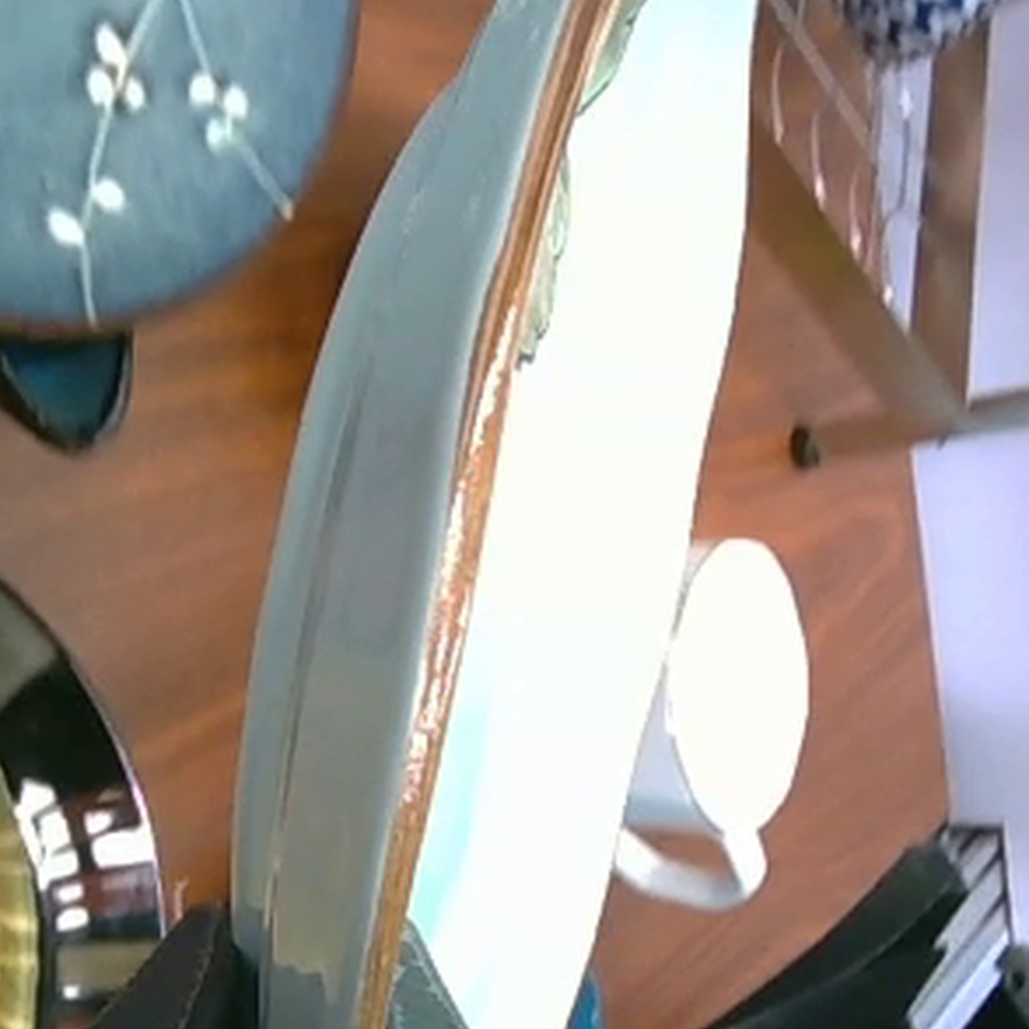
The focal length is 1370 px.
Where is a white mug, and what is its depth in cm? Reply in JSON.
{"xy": [719, 754], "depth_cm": 38.3}
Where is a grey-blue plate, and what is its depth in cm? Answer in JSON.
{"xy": [26, 89], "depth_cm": 29.8}
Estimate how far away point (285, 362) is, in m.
0.41
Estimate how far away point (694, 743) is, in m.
0.37
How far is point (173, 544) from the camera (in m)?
0.38
